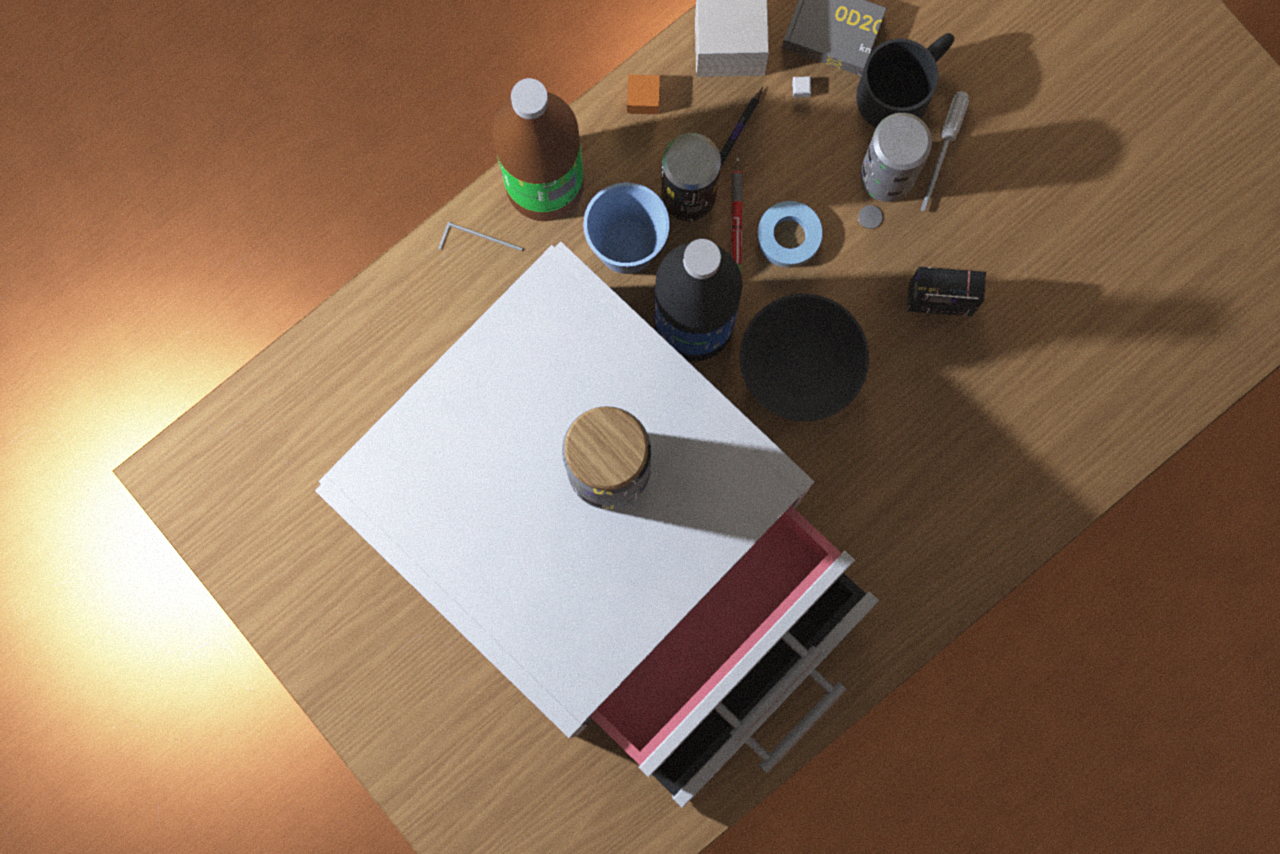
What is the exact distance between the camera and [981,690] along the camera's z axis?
9.427 ft

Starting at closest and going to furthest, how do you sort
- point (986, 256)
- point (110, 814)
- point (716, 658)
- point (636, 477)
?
point (636, 477), point (716, 658), point (986, 256), point (110, 814)

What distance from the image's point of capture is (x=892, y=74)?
7.179 ft

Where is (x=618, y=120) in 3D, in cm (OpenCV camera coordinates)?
(-2.1, -29.6, 218.7)

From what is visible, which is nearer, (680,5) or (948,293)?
(948,293)

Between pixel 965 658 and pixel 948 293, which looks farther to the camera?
pixel 965 658

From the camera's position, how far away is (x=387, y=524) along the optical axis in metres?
1.923

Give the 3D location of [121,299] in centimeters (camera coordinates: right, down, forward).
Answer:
(-67.4, -16.6, 294.3)

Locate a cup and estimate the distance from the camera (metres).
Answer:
(626, 226), 2.169 metres

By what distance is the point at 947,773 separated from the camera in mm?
2860

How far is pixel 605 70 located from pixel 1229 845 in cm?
127.6

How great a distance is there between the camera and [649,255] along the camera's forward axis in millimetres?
2165

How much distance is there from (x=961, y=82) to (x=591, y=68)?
34.90 inches

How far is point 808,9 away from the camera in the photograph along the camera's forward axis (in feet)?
7.130

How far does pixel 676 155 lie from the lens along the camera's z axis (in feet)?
6.708

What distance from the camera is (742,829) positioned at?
112.25 inches

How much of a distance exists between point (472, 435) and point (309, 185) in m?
1.117

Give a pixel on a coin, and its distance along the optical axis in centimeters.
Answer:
(870,217), 217.1 centimeters

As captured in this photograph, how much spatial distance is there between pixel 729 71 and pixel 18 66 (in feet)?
4.006
